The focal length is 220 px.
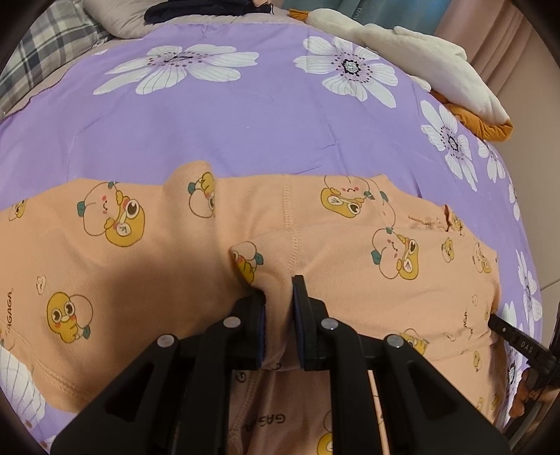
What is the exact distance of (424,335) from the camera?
11.1 cm

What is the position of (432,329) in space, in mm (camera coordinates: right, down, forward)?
(112, 74, 116)

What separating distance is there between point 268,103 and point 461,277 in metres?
0.275

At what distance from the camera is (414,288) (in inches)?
5.19

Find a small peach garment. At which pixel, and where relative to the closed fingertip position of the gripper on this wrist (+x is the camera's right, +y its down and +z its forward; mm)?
(147, 245), offset (-69, -26, -35)

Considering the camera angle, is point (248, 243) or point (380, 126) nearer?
point (248, 243)

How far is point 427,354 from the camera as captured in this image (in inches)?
3.88

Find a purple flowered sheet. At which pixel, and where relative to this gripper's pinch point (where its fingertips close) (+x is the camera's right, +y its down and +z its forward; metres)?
[244,122], offset (-0.032, -0.131, 0.046)

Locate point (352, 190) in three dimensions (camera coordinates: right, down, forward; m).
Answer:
(0.057, -0.030, 0.162)

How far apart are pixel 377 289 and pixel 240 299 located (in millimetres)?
85

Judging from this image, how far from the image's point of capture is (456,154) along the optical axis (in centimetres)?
34.8

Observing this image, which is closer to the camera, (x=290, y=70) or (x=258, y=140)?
(x=258, y=140)

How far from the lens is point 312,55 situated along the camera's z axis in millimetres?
326

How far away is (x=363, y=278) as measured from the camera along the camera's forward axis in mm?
123

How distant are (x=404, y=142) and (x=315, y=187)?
0.718 ft

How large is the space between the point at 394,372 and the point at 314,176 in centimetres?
13.7

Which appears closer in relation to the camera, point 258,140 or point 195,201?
point 195,201

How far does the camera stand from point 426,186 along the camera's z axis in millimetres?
219

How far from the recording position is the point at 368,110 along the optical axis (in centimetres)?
28.3

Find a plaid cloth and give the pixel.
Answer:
(46, 42)
